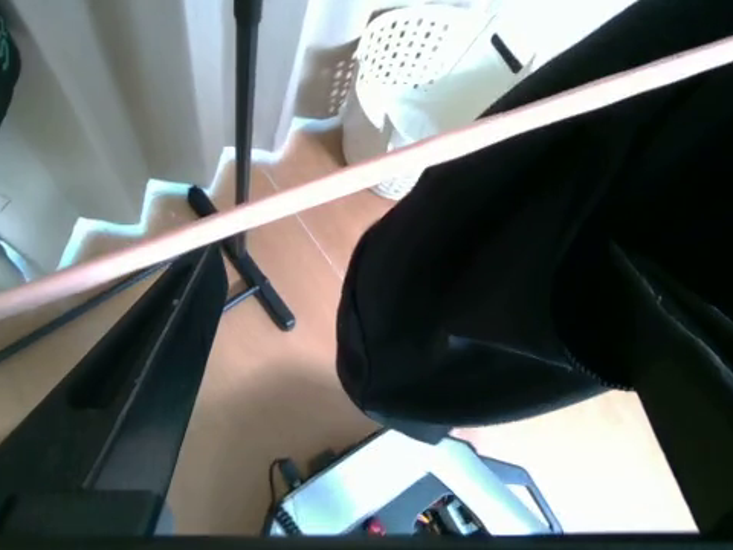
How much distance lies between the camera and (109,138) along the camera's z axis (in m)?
0.828

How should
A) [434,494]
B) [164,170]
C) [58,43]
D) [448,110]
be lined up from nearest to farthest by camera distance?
[58,43]
[434,494]
[164,170]
[448,110]

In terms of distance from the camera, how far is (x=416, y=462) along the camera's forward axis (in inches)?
34.37

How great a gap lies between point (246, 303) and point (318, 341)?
0.185m

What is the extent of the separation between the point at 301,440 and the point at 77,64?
793 millimetres

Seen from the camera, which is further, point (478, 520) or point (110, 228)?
point (110, 228)

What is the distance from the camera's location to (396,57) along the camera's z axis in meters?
1.220

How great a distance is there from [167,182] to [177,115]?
300 mm

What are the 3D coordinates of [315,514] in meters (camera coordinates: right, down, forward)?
(-0.083, 0.388, 0.805)

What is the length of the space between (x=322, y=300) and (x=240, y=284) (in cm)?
19.3

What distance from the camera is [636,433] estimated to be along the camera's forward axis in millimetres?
1251

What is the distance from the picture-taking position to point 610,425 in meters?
1.245

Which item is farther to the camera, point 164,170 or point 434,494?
point 164,170

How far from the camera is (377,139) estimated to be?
105.9cm

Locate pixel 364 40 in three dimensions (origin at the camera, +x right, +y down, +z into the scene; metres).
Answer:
(-0.005, -0.498, 1.051)

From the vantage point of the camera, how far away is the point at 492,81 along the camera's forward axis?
121.9cm

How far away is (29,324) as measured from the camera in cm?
103.1

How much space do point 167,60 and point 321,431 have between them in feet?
2.530

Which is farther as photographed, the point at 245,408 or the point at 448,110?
the point at 448,110

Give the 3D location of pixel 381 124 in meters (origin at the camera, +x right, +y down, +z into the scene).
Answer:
(0.029, -0.308, 1.014)

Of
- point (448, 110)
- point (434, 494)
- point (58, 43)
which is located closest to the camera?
point (58, 43)

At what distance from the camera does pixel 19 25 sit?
21.62 inches

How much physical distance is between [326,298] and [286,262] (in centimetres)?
12.9
